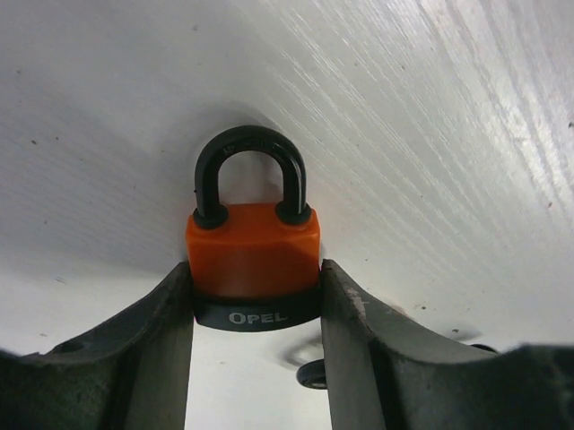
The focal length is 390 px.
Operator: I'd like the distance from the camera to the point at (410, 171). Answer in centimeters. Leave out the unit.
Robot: 12.6
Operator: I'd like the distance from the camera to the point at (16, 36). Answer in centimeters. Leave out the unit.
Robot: 8.3
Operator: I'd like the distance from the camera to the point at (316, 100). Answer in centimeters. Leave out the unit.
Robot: 10.5
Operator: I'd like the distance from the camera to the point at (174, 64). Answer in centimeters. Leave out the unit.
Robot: 9.3
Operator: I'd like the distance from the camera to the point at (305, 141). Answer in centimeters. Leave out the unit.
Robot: 11.3
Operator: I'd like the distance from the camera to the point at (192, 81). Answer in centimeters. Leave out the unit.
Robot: 9.6
